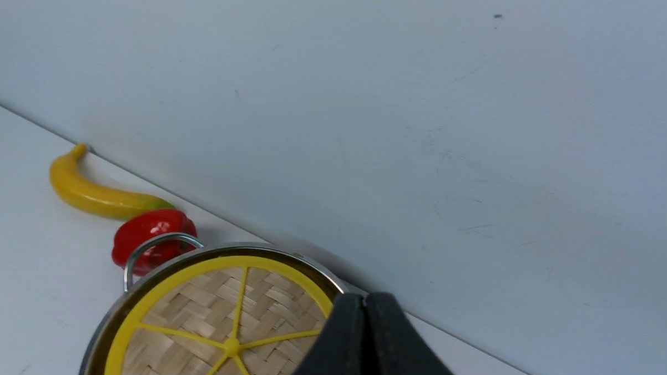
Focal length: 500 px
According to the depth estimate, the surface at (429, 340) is 24.1 in from the camera.
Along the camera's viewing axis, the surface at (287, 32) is 17.0 in out.
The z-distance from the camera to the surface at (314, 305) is 20.8 in.
